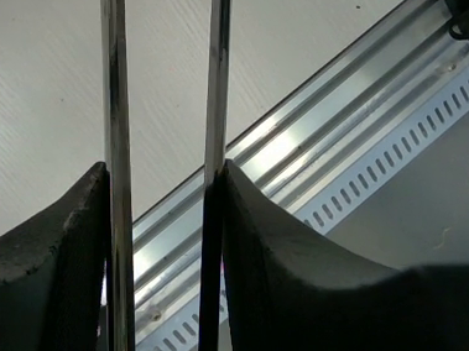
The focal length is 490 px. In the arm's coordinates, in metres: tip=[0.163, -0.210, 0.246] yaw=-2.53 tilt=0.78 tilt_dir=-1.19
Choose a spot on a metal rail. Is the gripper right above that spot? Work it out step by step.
Metal rail: pixel (345, 121)
Going straight down, the gripper lands at: (95, 95)
Gap right in the picture: about 0.223 m
Gap up in the picture: about -0.029 m
Picture right, in the arm's axes = (cos(yaw), sin(yaw)) = (cos(-2.53), sin(-2.53)) = (-0.819, -0.574)
Picture up, in the arm's axes = (-sin(yaw), cos(yaw)) = (0.574, -0.819)
Move = gap right * picture right + gap up * picture up = 0.223 * (-0.819, -0.574) + (-0.029) * (0.574, -0.819) = (-0.199, -0.104) m
New position = tip + move = (0.163, -0.210) + (-0.199, -0.104) = (-0.036, -0.314) m
Distance to move = sqrt((-0.199)^2 + (-0.104)^2) = 0.225 m
Lined up (within 0.02 m)? 0.225 >= 0.02, so no
